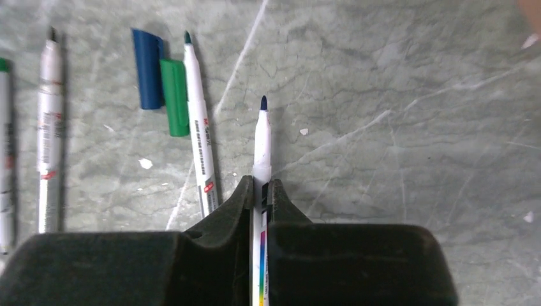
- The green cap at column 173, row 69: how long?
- about 0.040m
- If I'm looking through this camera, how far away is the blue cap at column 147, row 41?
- about 0.143m
